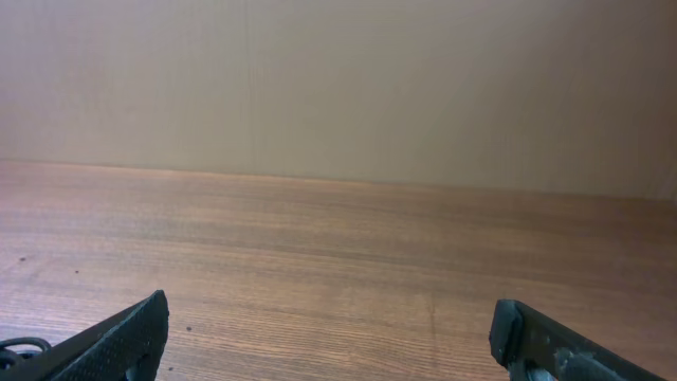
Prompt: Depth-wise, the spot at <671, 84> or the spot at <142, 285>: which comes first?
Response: the spot at <142, 285>

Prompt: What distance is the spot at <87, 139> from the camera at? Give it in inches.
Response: 26.4 inches

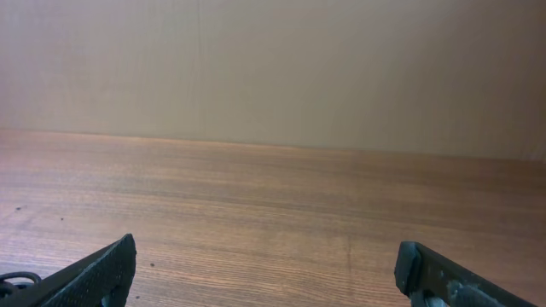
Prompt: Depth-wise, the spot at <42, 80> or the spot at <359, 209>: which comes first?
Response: the spot at <359, 209>

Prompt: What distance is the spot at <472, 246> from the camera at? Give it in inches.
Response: 14.0 inches

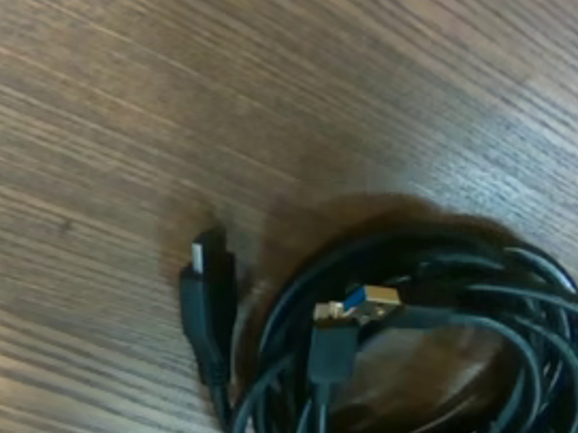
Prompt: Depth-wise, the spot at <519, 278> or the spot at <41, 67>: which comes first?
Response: the spot at <41, 67>

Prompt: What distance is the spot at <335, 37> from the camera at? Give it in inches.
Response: 7.9 inches

